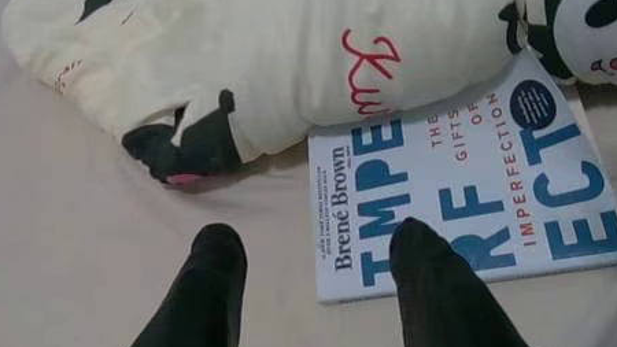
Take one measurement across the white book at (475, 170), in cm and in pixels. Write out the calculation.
Physical size ≈ 19.7 cm
Edges: (309, 193), (594, 155)
Size in the image = √((594 − 309)² + (193 − 155)²) = 288 px
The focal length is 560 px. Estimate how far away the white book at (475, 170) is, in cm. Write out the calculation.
Depth = focal length × physical size / size in the image = 560 × 19.7 / 288 = 38.3 cm
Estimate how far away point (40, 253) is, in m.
0.587
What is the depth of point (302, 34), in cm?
40.4
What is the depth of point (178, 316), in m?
0.075
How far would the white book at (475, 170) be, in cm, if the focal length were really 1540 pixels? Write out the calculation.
Depth = focal length × physical size / size in the image = 1540 × 19.7 / 288 = 105.3 cm
